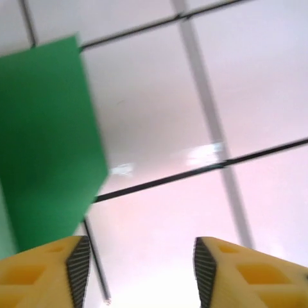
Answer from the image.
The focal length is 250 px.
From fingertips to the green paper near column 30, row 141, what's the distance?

Distance is 0.117 m.

